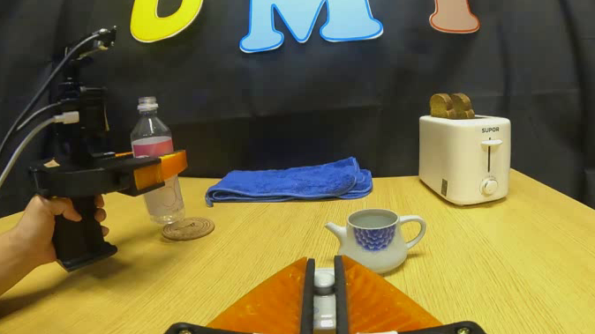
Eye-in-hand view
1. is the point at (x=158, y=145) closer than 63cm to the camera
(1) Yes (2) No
(1) Yes
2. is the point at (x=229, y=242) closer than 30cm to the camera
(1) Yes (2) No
(2) No
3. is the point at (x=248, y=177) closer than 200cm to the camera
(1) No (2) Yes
(2) Yes
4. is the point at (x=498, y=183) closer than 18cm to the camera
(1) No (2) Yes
(1) No
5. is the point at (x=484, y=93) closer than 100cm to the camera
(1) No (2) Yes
(2) Yes
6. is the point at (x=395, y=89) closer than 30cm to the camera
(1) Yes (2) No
(2) No
